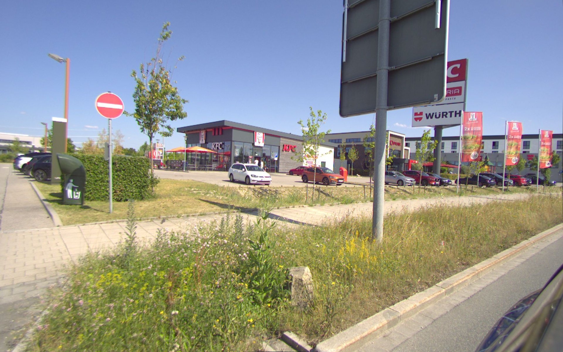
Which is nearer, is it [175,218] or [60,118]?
[175,218]

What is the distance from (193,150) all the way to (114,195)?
1217 inches

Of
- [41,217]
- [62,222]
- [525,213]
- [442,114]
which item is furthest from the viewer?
[442,114]

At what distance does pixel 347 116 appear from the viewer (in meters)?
7.16

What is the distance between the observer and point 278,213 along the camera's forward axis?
8.37 meters

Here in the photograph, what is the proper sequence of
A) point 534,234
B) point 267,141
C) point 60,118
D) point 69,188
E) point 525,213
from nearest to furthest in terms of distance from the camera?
point 534,234 < point 69,188 < point 525,213 < point 60,118 < point 267,141

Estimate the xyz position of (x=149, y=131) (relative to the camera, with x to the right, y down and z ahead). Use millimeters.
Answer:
(-4672, -1423, 10582)

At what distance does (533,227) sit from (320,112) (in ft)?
35.6

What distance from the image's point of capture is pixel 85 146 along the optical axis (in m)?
73.1

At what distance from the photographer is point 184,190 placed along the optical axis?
12.9 m

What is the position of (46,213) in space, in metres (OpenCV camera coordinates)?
(-5.59, 0.94, 7.02)

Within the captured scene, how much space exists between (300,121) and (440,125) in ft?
147

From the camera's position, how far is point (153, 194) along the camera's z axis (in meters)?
10.5

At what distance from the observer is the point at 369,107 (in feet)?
21.8

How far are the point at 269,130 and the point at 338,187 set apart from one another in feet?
72.7

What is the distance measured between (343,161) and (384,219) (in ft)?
136

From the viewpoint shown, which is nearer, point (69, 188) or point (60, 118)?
point (69, 188)

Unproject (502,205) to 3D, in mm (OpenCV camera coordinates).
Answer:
(8196, 1163, 10607)

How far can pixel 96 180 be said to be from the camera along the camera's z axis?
923 cm

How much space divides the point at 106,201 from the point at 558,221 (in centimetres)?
1394

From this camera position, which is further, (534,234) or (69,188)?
(69,188)

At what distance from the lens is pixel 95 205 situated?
834 centimetres

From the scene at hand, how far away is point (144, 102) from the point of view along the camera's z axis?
35.1 ft
